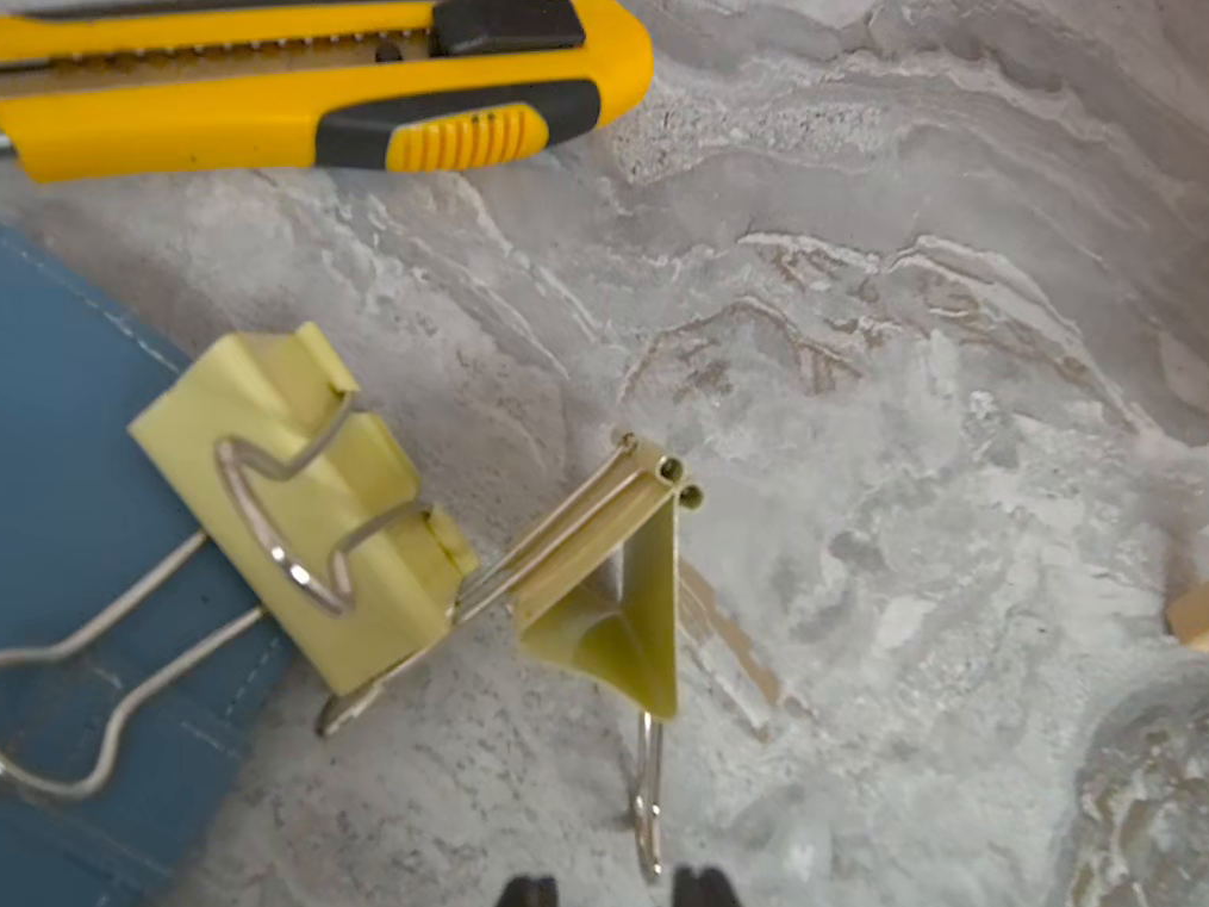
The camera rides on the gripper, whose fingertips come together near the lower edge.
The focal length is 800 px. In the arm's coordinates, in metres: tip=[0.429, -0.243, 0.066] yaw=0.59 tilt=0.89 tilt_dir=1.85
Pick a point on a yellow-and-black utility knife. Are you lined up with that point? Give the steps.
Yellow-and-black utility knife: pixel (305, 79)
Where the gripper would land if it went straight down: (515, 860)
Error right in the picture ≈ -0.050 m
Error up in the picture ≈ 0.125 m
Picture right, in the arm's axes = (cos(yaw), sin(yaw)) = (cos(0.59), sin(0.59)) = (0.831, 0.556)
Picture up, in the arm's axes = (-sin(yaw), cos(yaw)) = (-0.556, 0.831)
Move = error right × picture right + error up × picture up = -0.050 × (0.831, 0.556) + 0.125 × (-0.556, 0.831) = (-0.111, 0.076) m
Target = tip + move = (0.429, -0.243) + (-0.111, 0.076) = (0.318, -0.167) m
Distance to move = √((-0.111)² + 0.076²) = 0.135 m
Lined up (within 0.02 m)? 0.135 ≥ 0.02, so no
